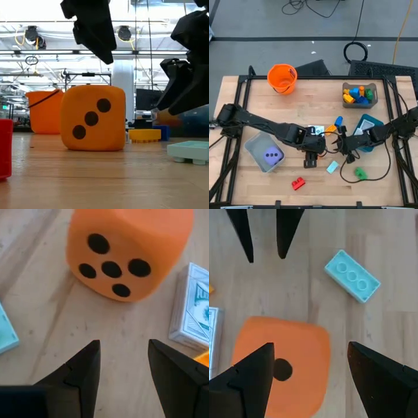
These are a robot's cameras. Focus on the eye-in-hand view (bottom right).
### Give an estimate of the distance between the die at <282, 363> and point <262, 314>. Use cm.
9.7cm

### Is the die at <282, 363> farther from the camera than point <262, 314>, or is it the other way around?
point <262, 314>

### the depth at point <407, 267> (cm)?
25.6cm

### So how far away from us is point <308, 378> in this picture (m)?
0.148m

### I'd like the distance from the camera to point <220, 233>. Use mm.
227mm

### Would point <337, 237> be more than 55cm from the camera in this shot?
no

